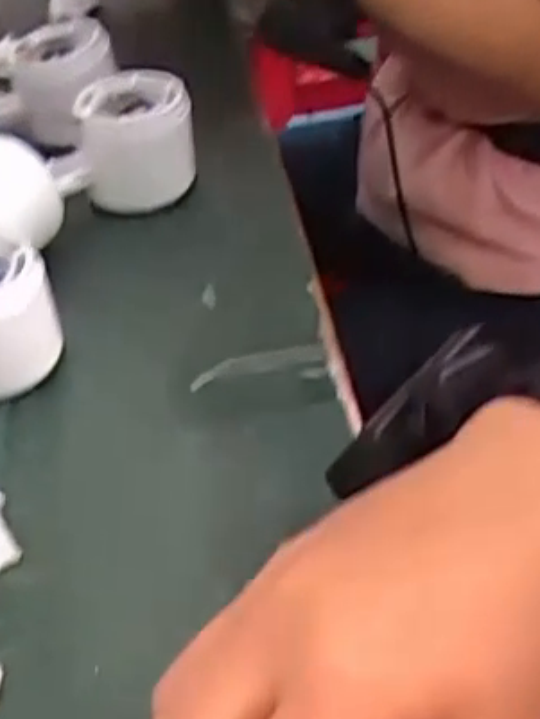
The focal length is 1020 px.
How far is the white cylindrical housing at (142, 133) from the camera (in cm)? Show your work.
Opposite edges: (134, 69), (134, 215)
Actual span ≈ 7.6 cm
Apparent span = 215 - 69 = 146 px
Depth = focal length * actual span / apparent span = 1020 * 7.6 / 146 = 53.1 cm
